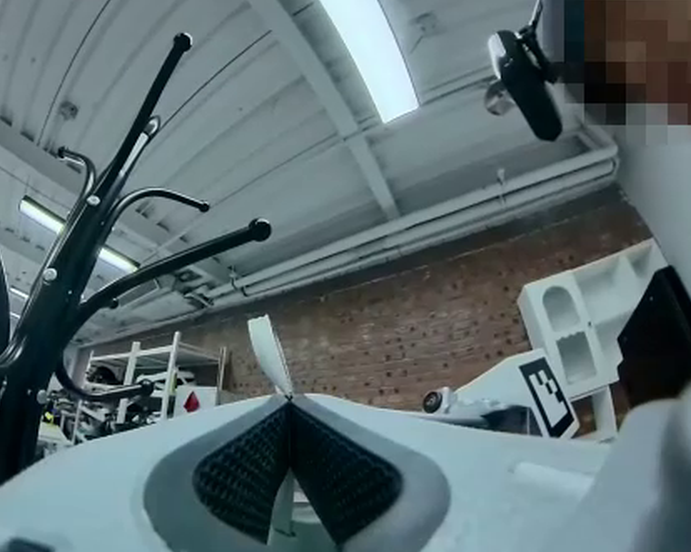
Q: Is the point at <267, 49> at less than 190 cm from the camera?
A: yep
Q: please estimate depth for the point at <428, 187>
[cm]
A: 201.4 cm
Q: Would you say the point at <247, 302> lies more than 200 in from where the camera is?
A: nope
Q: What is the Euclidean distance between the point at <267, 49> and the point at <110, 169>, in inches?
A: 52.9 in
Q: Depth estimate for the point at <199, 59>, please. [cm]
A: 94.3 cm
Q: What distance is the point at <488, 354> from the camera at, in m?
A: 1.613 m
